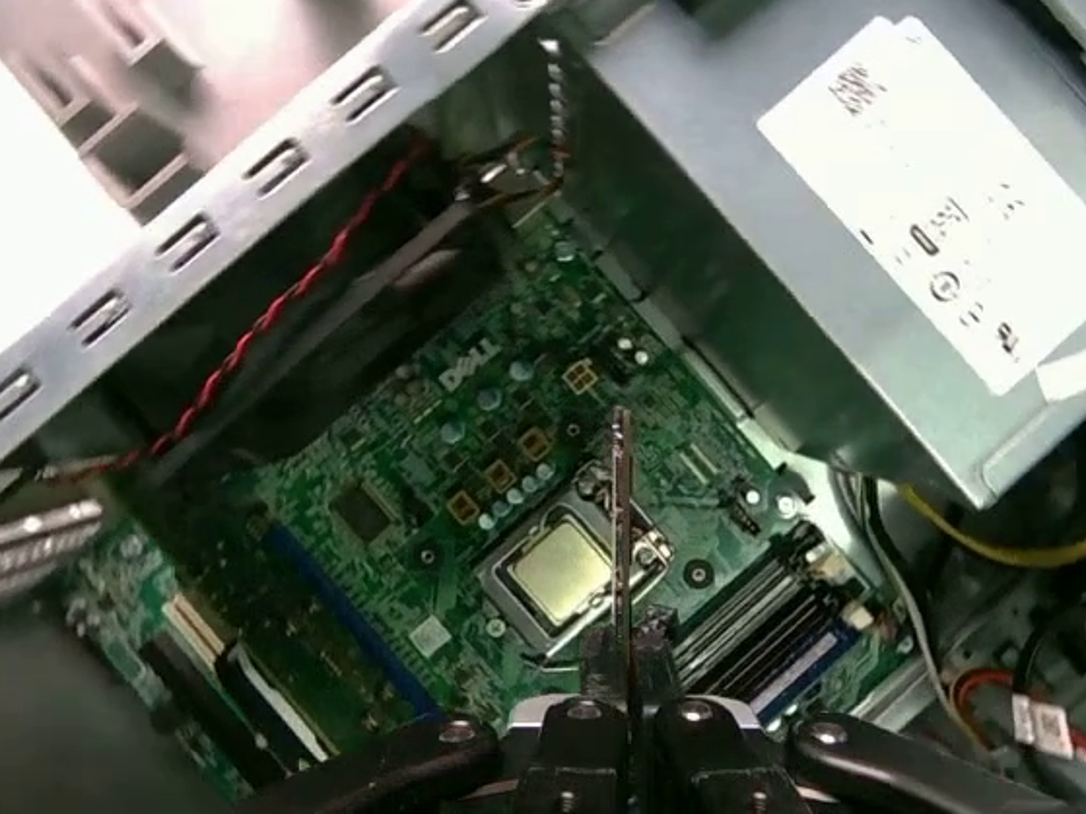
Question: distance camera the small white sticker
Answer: It's roughly 16.4 centimetres from the lens.

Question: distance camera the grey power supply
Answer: It's roughly 16.4 centimetres from the lens.

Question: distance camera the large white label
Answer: It's roughly 16.5 centimetres from the lens.

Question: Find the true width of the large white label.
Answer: Probably around 4.3 centimetres.

